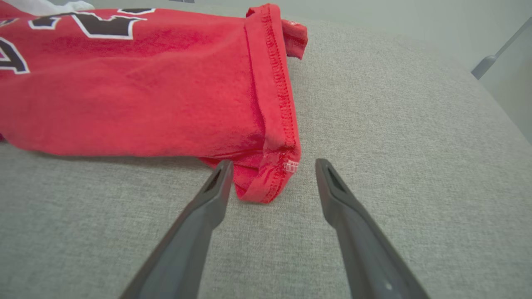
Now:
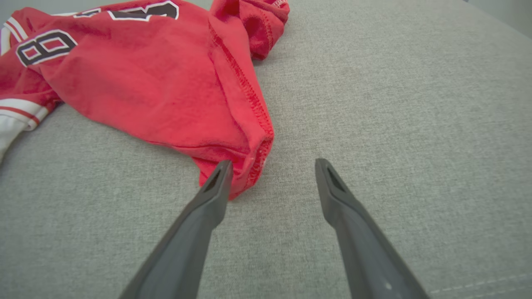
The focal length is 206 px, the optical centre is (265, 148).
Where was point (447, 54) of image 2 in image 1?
[470, 208]
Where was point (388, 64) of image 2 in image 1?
[399, 212]
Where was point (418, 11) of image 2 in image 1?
[448, 118]
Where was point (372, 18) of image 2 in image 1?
[393, 119]
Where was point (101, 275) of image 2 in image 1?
out of view
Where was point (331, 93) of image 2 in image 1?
[318, 249]
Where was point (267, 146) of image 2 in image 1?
moved
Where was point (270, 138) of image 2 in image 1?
moved
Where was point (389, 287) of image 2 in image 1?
on the gripper
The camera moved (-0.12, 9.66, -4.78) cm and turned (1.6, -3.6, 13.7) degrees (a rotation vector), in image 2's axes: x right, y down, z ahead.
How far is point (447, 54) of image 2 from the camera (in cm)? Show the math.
In image 1: (470, 208)
Lens distortion: too large to triangulate
Depth ≈ 18.2 cm
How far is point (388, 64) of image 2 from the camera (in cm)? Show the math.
In image 1: (399, 212)
Lens distortion: small
Without the rotation = (399, 212) rotated by (-1.6, 3.6, -13.7) degrees = (432, 184)
Shift in y = 184 - 64 = 120 px
Pixels from centre = 184 - 148 = 36 px
Depth = (focal length × move down - pixels from centre × move ahead) / shift = (206 × 9.66 - 36 × (-4.78)) / 120 = (1989.96 - (-172.08)) / 120 = 2162.04 / 120 = 18.0 cm
